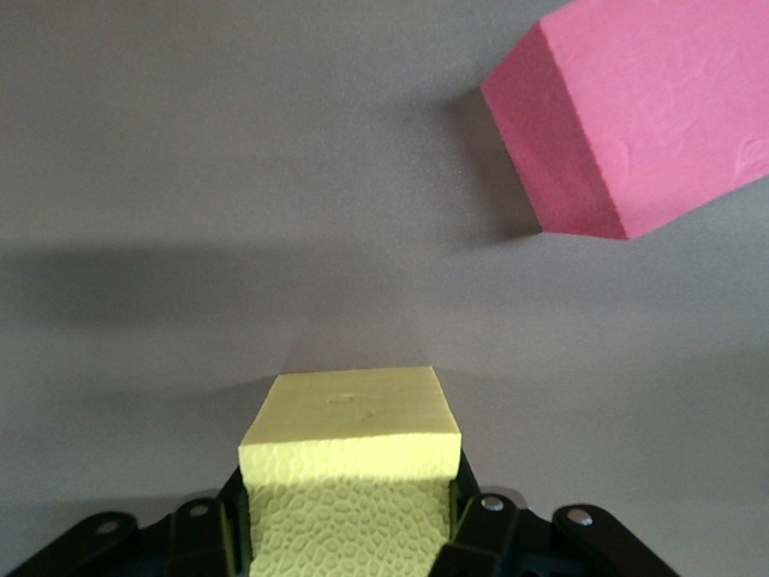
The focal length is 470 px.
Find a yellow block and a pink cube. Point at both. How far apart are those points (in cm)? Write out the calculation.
Yellow block: pixel (351, 451), depth ≈ 12.3 cm
Pink cube: pixel (629, 105), depth ≈ 11.1 cm
Difference in the image plane ≈ 11.1 cm
Depth difference = 12.3 - 11.1 = 1.2 cm
Distance = √(difference in the image plane² + depth difference²) = √(11.1² + 1.2²) = 11.2 cm
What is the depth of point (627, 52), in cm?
10.9
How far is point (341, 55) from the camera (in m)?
0.163
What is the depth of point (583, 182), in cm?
12.4
